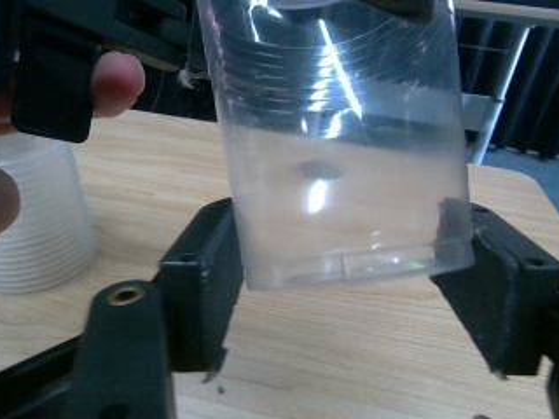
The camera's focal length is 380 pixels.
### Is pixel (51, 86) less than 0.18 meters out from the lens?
Yep.

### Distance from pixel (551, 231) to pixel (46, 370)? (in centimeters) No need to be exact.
Approximately 40 centimeters.

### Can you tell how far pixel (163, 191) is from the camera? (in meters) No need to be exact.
Approximately 0.36 meters.

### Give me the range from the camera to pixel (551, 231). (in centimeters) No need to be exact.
Approximately 34 centimeters.

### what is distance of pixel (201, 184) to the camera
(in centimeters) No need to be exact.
Approximately 38 centimeters.

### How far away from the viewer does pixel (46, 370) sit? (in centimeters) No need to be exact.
Approximately 7 centimeters.

